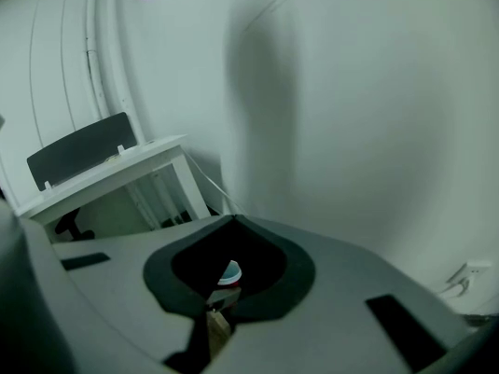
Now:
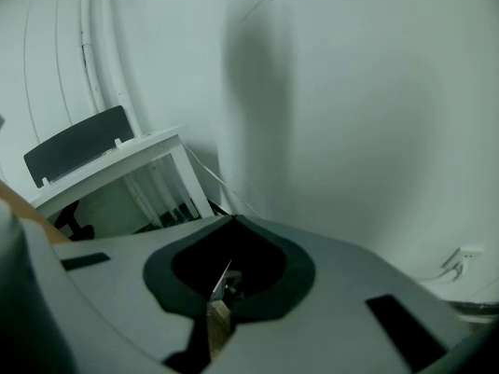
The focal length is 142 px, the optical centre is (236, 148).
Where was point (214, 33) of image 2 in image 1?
[217, 40]
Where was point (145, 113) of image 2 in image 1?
[149, 120]
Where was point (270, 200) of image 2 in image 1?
[273, 212]
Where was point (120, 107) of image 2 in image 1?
[124, 114]
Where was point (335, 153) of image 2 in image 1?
[342, 165]
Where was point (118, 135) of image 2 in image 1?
[121, 142]
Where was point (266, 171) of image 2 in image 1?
[270, 181]
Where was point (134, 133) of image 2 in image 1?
[137, 140]
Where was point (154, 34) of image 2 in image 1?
[157, 41]
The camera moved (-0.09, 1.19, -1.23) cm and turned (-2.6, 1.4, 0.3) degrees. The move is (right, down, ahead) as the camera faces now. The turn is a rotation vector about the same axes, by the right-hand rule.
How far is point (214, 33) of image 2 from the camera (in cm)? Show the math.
In image 1: (217, 40)
Lens distortion: too large to triangulate
Estimated depth ~ 35.6 cm
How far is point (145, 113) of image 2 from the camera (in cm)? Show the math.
In image 1: (149, 120)
Lens distortion: too large to triangulate
Estimated depth ~ 98.4 cm
